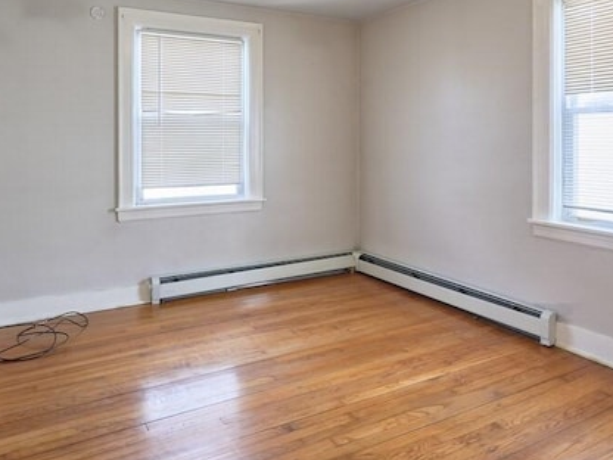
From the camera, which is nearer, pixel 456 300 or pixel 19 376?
pixel 19 376

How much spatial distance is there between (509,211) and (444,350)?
42.2 inches

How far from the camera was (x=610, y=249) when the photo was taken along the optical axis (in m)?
2.95

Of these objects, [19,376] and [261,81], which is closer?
[19,376]

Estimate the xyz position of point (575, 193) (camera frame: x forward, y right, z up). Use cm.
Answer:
(318, 166, 23)

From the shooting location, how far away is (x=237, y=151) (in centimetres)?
435

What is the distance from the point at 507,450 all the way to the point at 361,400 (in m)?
0.68

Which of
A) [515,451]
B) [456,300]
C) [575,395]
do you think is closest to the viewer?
[515,451]

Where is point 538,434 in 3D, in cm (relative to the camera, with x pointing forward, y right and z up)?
(232, 100, -87)

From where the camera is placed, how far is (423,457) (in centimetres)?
214

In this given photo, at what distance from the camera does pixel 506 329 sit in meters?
3.51

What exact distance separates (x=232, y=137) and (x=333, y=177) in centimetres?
110

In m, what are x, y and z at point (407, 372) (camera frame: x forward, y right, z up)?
(2.90, 0.55, -0.77)

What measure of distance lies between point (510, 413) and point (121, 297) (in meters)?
2.80

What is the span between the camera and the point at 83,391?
8.67 ft

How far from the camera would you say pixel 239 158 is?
437 centimetres

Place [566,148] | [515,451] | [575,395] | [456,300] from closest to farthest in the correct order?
1. [515,451]
2. [575,395]
3. [566,148]
4. [456,300]

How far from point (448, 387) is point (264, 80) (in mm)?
2866

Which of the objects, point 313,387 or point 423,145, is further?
point 423,145

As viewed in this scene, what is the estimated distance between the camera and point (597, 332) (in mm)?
3051

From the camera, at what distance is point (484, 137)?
3644 millimetres

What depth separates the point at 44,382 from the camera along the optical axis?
2.73 metres

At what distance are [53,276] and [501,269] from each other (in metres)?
3.20
